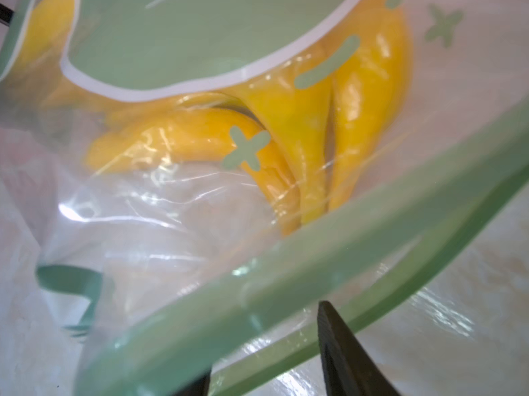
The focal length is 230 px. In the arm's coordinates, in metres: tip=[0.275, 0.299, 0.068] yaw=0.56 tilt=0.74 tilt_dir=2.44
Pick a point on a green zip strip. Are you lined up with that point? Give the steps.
Green zip strip: pixel (169, 349)
Going straight down, the gripper lands at: (286, 293)
Gap right in the image ~ -0.080 m
Gap up in the image ~ -0.036 m
Image right, in the arm's axes = (cos(yaw), sin(yaw)) = (cos(0.56), sin(0.56)) = (0.847, 0.531)
Image up, in the arm's axes = (-sin(yaw), cos(yaw)) = (-0.531, 0.847)
Move = gap right * image right + gap up * image up = -0.080 * (0.847, 0.531) + (-0.036) * (-0.531, 0.847) = (-0.049, -0.073) m
Target = tip + move = (0.275, 0.299) + (-0.049, -0.073) = (0.226, 0.226) m
Distance to move = sqrt((-0.049)**2 + (-0.073)**2) = 0.088 m
Lined up (within 0.02 m)? 0.088 >= 0.02, so no
